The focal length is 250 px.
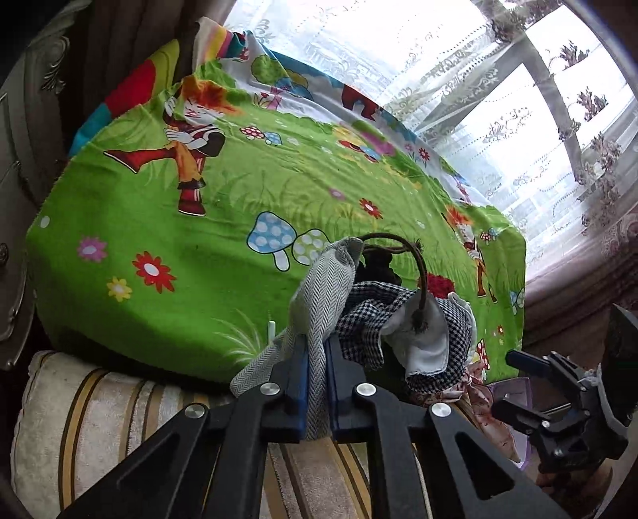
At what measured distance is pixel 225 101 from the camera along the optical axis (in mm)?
302

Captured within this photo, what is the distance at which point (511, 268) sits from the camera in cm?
48.3

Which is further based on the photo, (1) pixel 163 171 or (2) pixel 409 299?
(1) pixel 163 171

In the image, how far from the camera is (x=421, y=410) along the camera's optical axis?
68 millimetres

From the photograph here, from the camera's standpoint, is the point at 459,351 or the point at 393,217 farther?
the point at 393,217

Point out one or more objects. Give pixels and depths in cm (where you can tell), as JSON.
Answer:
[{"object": "grey herringbone pouch", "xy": [319, 288], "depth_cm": 12.2}, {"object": "brown drawstring", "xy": [422, 271]}]

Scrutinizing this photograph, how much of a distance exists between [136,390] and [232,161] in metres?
0.248

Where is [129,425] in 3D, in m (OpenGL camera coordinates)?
(-0.104, -0.084, -0.088)

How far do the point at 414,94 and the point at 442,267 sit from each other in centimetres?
47.9

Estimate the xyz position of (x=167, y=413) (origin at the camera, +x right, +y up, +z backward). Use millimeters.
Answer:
(-88, -83, -111)

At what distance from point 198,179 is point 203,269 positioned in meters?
0.105

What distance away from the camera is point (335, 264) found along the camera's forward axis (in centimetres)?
13.8

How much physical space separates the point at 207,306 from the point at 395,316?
0.130m

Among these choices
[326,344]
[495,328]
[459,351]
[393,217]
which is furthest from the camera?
[495,328]

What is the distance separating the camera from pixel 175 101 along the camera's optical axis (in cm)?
22.2

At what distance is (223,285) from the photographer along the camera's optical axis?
0.598ft

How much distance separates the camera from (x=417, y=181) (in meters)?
0.500

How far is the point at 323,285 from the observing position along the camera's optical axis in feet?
0.408
